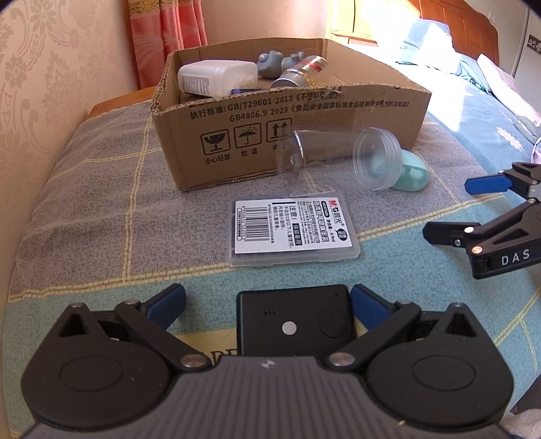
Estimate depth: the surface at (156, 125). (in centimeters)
I'd say 14.7 cm.

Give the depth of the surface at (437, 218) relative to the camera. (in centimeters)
Approximately 18.8 cm.

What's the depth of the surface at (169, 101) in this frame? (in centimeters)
20.1 cm or so.

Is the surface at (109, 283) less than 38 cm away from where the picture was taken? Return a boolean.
true

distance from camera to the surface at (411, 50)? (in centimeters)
About 90.6 cm from the camera.

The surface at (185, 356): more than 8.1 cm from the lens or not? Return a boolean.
false

